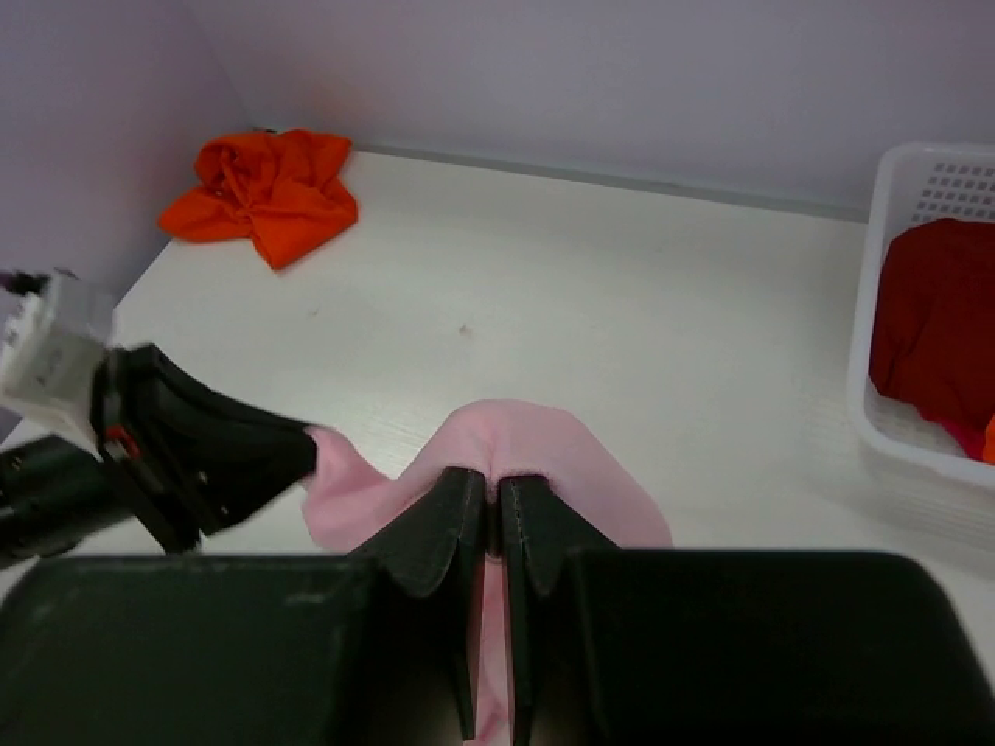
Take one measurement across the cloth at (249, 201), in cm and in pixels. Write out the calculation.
Real size: about 25.2 cm
Endpoints: (170, 207), (350, 195)
Size in pixels = sqrt((350 - 170)^2 + (207 - 195)^2) = 180 px
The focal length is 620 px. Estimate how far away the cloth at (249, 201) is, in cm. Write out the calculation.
Depth = focal length * real size / size in pixels = 620 * 25.2 / 180 = 86.8 cm
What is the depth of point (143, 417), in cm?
27.8
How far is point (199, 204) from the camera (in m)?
0.825
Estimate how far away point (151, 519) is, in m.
0.292
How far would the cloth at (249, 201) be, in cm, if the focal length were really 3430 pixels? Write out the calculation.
Depth = focal length * real size / size in pixels = 3430 * 25.2 / 180 = 480.2 cm
